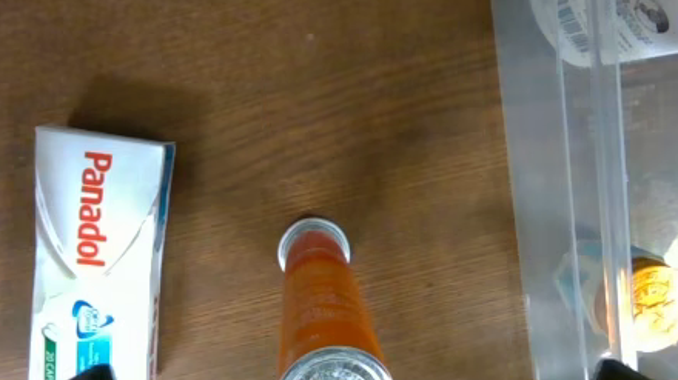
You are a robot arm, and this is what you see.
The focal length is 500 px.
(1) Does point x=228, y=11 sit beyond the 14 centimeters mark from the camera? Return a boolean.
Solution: true
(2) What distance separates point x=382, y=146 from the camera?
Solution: approximately 24.4 centimeters
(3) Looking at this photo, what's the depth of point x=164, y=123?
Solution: approximately 23.7 centimeters
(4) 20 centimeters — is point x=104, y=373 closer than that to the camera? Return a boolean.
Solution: true
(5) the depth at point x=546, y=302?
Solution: approximately 25.8 centimeters
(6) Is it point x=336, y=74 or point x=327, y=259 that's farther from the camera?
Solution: point x=336, y=74
